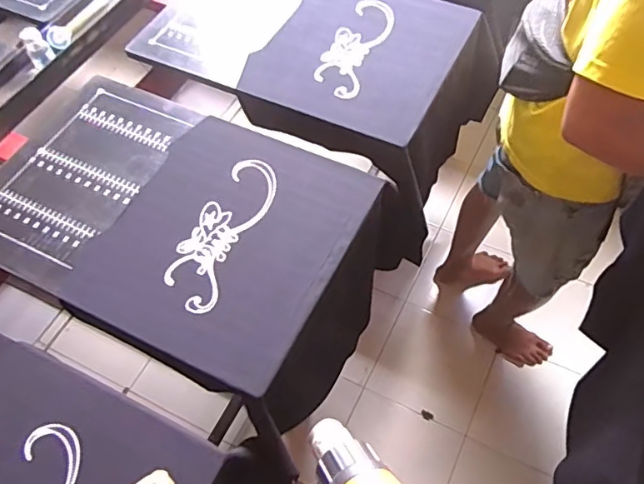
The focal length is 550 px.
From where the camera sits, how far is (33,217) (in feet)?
2.993

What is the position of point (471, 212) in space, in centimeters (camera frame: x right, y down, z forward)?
(43.7, -8.5, 159.4)

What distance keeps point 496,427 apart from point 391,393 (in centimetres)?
32.3

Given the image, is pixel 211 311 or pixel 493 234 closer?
pixel 211 311

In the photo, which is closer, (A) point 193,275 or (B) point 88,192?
(A) point 193,275

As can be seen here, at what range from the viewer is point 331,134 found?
3.295ft

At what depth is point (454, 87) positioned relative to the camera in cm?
110.9

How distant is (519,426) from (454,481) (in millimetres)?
270

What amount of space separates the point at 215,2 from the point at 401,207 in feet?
2.096

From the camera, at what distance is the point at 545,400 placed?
1.601 metres

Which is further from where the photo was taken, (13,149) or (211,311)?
(13,149)

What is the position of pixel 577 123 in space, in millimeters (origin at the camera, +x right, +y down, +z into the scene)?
(315, -145, 671)

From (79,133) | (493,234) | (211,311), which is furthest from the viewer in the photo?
(493,234)

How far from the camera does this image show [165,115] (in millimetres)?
1019

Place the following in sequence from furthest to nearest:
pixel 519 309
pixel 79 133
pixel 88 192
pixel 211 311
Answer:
pixel 519 309 > pixel 79 133 > pixel 88 192 > pixel 211 311

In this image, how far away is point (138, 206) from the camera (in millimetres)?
921

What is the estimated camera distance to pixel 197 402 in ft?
5.500

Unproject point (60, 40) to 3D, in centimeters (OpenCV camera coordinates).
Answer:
(-53.8, -41.5, 115.8)

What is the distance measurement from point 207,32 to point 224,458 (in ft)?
2.829

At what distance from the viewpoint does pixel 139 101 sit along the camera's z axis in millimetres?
1058

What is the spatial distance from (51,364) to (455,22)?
3.186 ft

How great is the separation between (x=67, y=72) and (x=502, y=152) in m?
0.884

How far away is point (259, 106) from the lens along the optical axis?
104.9cm
